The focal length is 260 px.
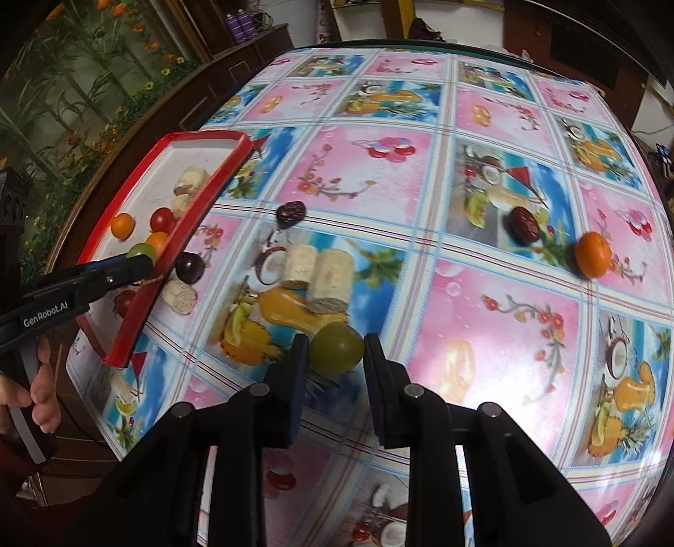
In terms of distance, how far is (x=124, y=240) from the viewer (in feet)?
0.858

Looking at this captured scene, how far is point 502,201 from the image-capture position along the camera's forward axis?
6.83 inches

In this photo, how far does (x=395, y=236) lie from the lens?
0.183 m

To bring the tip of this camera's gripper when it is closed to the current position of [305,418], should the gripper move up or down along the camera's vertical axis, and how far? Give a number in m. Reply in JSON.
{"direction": "down", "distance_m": 0.052}

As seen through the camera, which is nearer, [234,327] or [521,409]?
[521,409]

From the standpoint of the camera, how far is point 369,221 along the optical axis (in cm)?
19.3

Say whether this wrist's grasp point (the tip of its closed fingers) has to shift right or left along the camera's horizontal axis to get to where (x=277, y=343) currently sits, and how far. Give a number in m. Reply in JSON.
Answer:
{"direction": "left", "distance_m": 0.040}

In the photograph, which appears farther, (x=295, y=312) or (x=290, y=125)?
(x=290, y=125)

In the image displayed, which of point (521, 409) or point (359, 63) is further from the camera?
point (359, 63)

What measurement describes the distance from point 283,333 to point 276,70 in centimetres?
48.9

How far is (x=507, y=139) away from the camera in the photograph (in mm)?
200

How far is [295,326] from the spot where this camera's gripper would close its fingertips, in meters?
0.051

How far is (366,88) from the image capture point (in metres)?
0.289

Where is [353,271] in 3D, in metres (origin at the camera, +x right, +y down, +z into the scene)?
(0.012, -0.004, 0.162)

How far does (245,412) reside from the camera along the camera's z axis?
2.58 inches

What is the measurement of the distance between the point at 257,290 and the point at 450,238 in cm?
14.8

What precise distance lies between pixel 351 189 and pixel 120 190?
345 millimetres

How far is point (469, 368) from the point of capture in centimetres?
13.5

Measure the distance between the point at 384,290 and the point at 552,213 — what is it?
166 millimetres

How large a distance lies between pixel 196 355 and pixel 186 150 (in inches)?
12.13

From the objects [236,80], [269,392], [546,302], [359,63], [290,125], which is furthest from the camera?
[236,80]

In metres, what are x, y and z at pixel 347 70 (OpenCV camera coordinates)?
(0.022, -0.350, 0.333)

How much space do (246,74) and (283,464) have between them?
5.080ft

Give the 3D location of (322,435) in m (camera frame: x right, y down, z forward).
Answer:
(-0.008, 0.097, 0.138)

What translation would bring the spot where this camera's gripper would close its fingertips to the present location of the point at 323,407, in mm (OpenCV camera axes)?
(-8, 44, 17)

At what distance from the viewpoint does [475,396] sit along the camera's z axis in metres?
0.127

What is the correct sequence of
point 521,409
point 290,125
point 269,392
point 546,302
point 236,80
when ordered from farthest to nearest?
point 236,80 → point 290,125 → point 546,302 → point 521,409 → point 269,392
